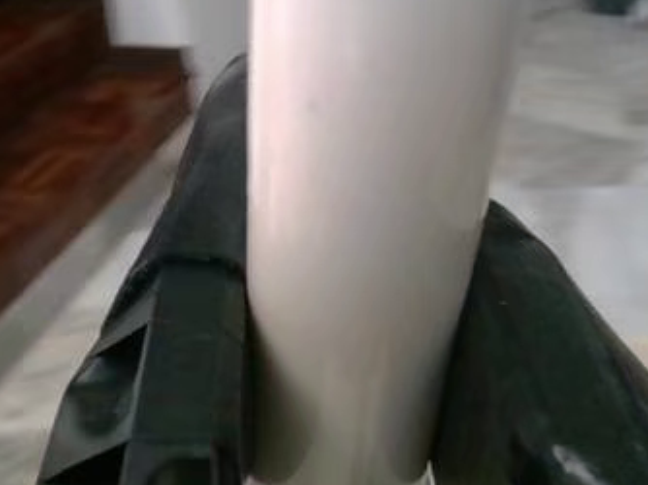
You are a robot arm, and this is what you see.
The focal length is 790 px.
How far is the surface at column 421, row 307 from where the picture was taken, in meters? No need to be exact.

0.07 meters

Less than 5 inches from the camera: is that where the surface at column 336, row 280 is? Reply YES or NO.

YES

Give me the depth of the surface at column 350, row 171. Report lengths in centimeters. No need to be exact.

6 centimeters

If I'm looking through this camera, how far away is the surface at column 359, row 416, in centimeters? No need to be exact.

8 centimeters

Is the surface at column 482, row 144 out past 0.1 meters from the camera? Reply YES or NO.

NO

